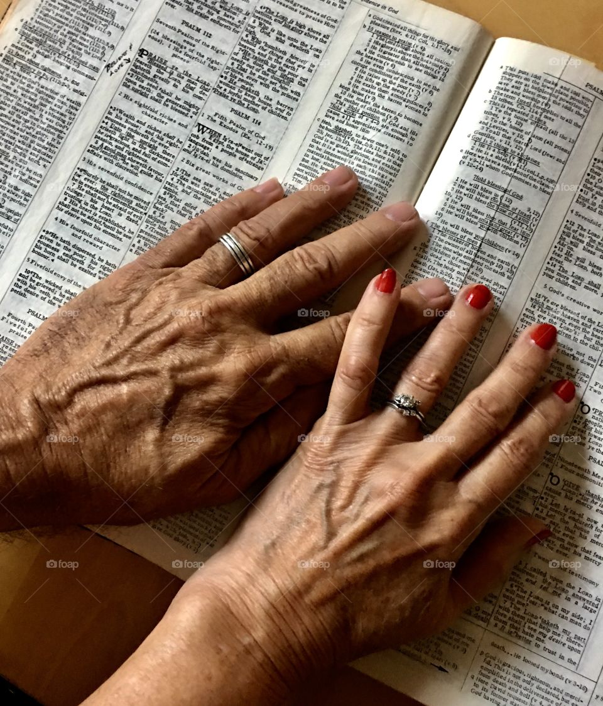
Input: How far away from the viewer does the stacked silver rings located at 238,254 sit?
Options: 37.2 cm | 9.9 cm | 19.2 cm
Output: 37.2 cm
Input: Checking: how far is the spot at 518,260 from my camera right now?
Options: 79.5 cm | 37.8 cm
Output: 37.8 cm
Input: Tell me the distance between the camera and the spot at 212,285.
Options: 62.3 cm | 37.0 cm
Output: 37.0 cm
Input: What's the 3D distance the stacked silver rings located at 238,254 to the spot at 539,507?
Options: 23.8 cm | 16.7 cm
Output: 16.7 cm
Input: What distance separates the spot at 539,507 from the camera?
Options: 53.2 cm | 25.8 cm | 37.1 cm
Output: 37.1 cm
Input: Distance of the spot at 494,340 from the lens?
Options: 180.1 cm | 37.6 cm | 394.4 cm | 82.2 cm
Output: 37.6 cm
